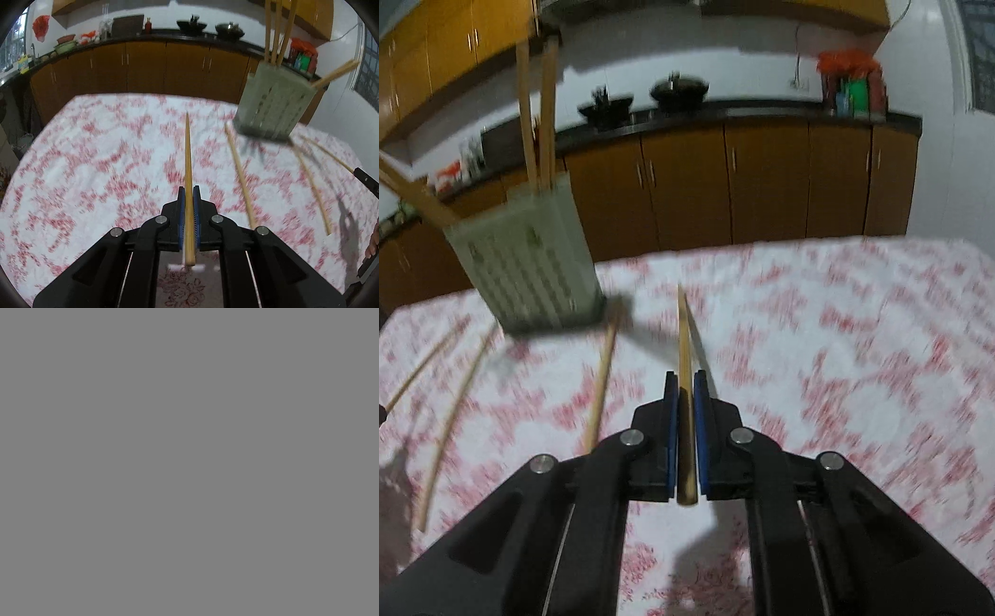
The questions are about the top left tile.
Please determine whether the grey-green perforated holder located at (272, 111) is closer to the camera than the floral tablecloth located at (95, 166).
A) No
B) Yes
A) No

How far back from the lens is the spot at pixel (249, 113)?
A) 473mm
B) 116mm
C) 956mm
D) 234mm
D) 234mm

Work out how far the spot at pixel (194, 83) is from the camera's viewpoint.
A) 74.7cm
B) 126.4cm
B) 126.4cm

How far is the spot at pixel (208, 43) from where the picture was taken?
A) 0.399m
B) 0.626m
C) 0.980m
C) 0.980m

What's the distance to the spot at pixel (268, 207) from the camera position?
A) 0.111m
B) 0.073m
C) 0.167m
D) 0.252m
C) 0.167m

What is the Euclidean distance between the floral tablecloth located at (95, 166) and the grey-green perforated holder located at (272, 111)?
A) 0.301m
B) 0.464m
A) 0.301m

